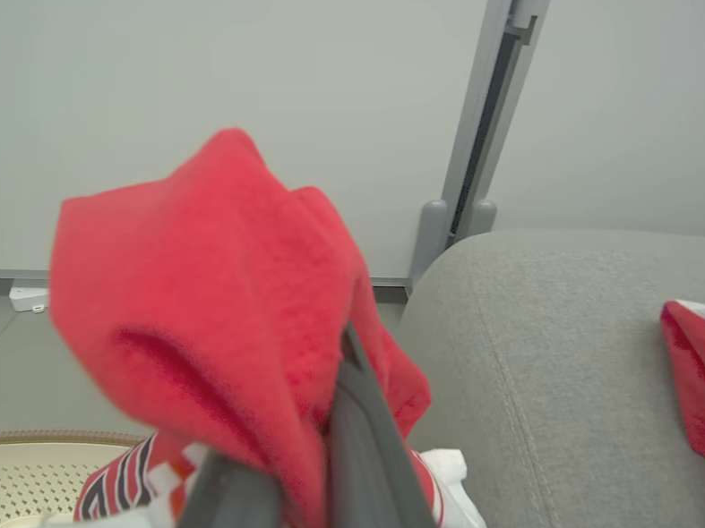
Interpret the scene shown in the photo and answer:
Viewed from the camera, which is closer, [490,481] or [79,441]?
[490,481]

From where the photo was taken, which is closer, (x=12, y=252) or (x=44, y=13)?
(x=44, y=13)

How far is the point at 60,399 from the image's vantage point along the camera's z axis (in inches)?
23.96

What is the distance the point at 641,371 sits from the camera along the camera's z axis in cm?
28.6

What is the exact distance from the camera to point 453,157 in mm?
663

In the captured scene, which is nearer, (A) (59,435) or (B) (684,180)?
(A) (59,435)

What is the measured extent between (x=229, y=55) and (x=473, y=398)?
19.40 inches

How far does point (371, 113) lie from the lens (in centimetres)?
61.1

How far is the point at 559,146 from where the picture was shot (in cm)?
66.3

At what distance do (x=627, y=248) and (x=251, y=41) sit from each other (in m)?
0.475

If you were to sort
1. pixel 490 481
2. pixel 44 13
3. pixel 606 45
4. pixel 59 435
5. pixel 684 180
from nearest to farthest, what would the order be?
pixel 490 481
pixel 59 435
pixel 44 13
pixel 606 45
pixel 684 180

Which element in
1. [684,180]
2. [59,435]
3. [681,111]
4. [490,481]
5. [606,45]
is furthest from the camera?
[684,180]

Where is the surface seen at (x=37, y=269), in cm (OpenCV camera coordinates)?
(-55.4, 0.9, 71.7)

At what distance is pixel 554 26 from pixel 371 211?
334 mm

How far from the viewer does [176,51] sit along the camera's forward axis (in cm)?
53.8

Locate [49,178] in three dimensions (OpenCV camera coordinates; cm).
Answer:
(-45.6, -13.0, 62.0)

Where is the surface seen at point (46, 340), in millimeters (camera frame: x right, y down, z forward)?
(-525, 131, 695)

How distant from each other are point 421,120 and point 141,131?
391mm

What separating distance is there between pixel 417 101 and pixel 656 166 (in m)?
0.385

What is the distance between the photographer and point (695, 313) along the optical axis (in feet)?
0.853

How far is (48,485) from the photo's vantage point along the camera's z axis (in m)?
0.442

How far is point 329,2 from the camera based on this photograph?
0.525m

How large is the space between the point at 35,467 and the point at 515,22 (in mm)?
758
